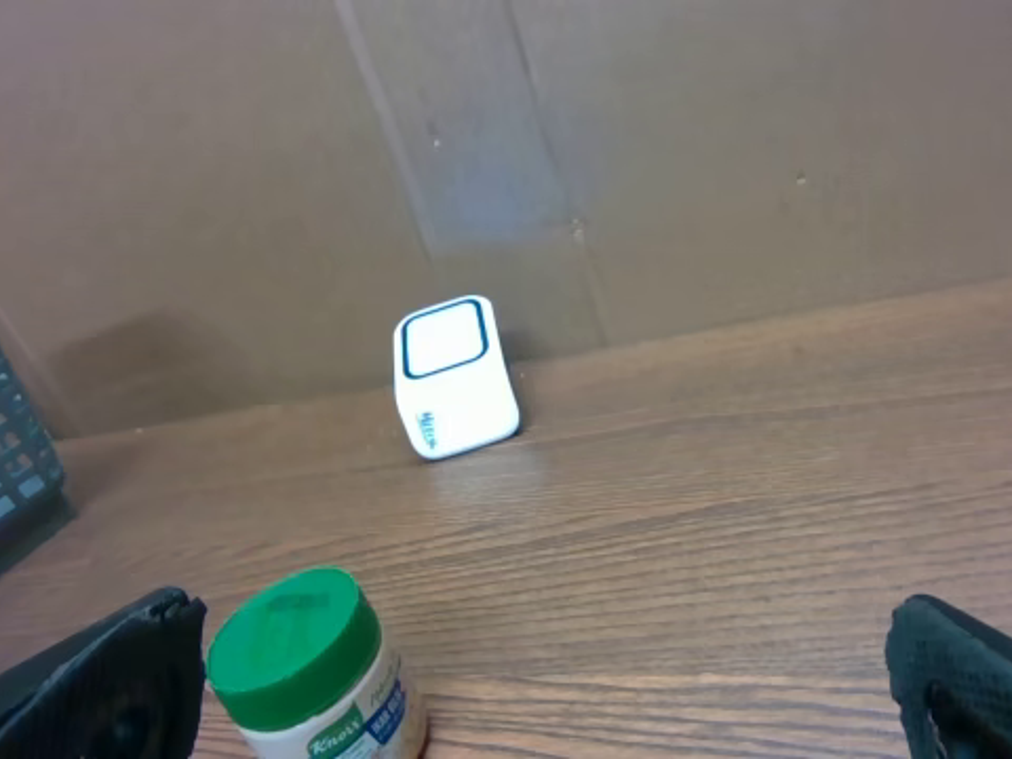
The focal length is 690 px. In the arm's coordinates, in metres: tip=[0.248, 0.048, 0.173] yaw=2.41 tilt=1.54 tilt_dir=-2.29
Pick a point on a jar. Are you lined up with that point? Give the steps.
Jar: at (308, 682)
Where the gripper would land if lowered vertically: below the picture
Error right in the picture: about -0.133 m
Error up in the picture: about 0.108 m
Picture right, in the arm's axes = (cos(yaw), sin(yaw)) = (cos(2.41), sin(2.41)) = (-0.744, 0.668)
Picture up, in the arm's axes = (-sin(yaw), cos(yaw)) = (-0.668, -0.744)
Move = error right * picture right + error up * picture up = -0.133 * (-0.744, 0.668) + 0.108 * (-0.668, -0.744) = (0.027, -0.169) m
New position = tip + move = (0.248, 0.048) + (0.027, -0.169) = (0.275, -0.121) m
Distance to move = sqrt(0.027^2 + (-0.169)^2) = 0.171 m
Lined up (within 0.02 m)? 0.171 >= 0.02, so no
